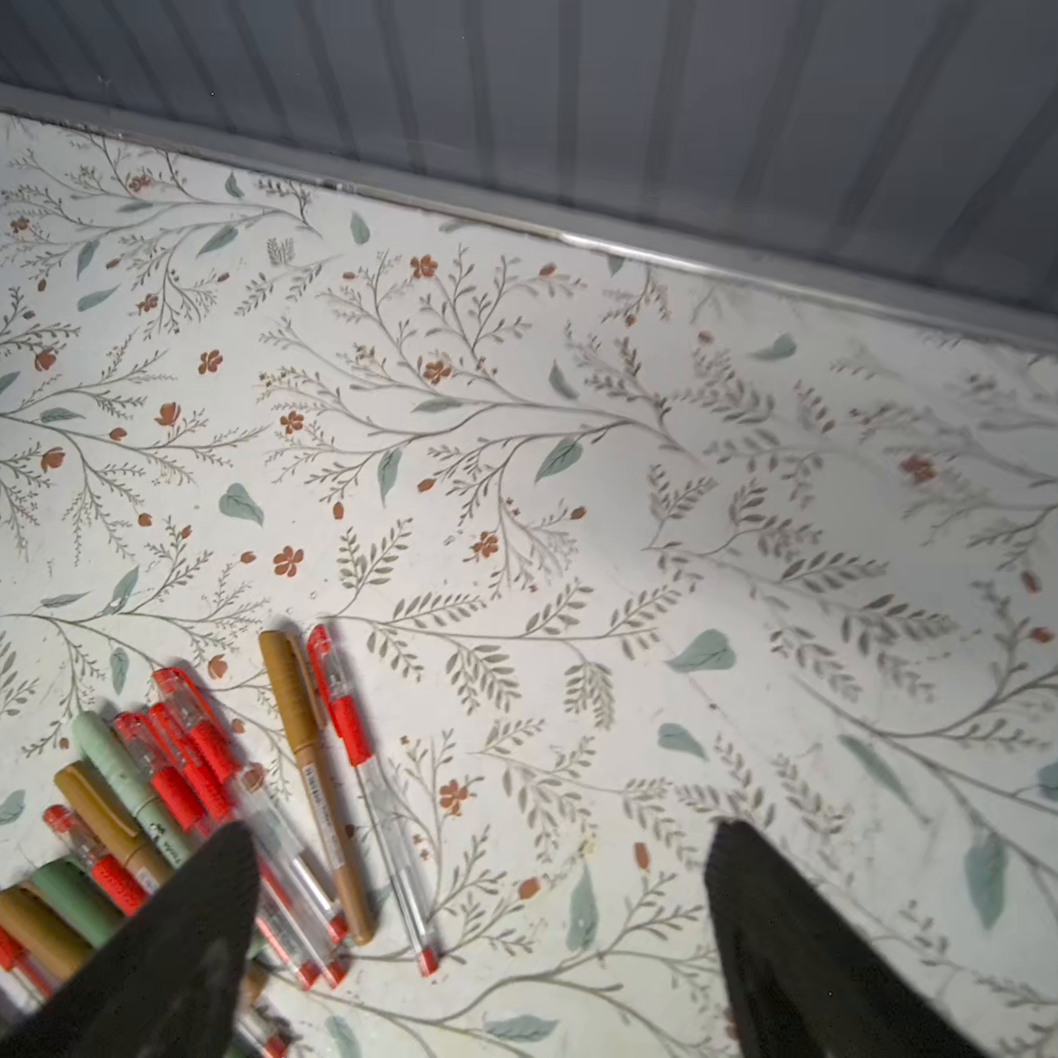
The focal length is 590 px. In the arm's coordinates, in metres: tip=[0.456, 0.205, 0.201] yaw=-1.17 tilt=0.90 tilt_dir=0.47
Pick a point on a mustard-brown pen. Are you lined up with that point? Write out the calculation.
Mustard-brown pen: pixel (281, 659)
Spot straight below the gripper: (534, 830)
Gap right in the picture: about -0.121 m
Gap up in the picture: about 0.070 m
Picture right, in the arm's axes = (cos(yaw), sin(yaw)) = (cos(-1.17), sin(-1.17)) = (0.390, -0.921)
Picture up, in the arm's axes = (-sin(yaw), cos(yaw)) = (0.921, 0.390)
Move = gap right * picture right + gap up * picture up = -0.121 * (0.390, -0.921) + 0.070 * (0.921, 0.390) = (0.017, 0.139) m
Goal = tip + move = (0.456, 0.205) + (0.017, 0.139) = (0.473, 0.344) m
Distance to move = sqrt(0.017^2 + 0.139^2) = 0.140 m
Lined up (within 0.02 m)? 0.140 >= 0.02, so no
